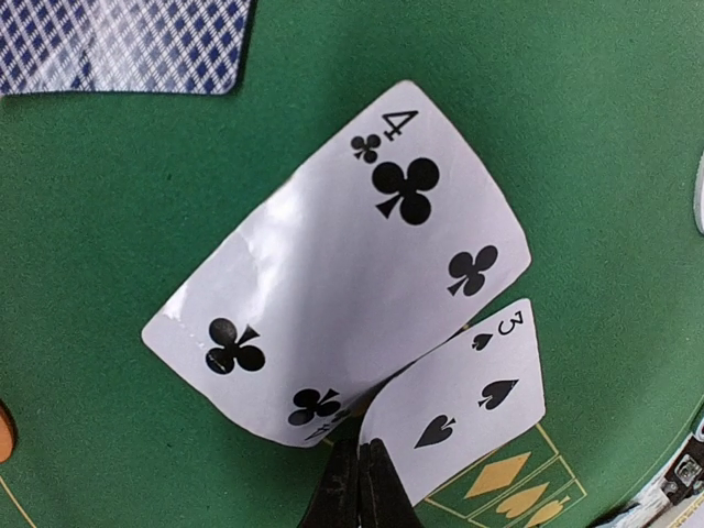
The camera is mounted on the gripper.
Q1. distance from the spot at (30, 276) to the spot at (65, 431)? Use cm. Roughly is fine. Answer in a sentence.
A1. distance from the spot at (30, 276) to the spot at (65, 431) is roughly 5 centimeters

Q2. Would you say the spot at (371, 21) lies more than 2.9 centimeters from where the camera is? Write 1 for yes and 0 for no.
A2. 1

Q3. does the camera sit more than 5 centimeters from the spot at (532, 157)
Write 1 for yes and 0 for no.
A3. 1

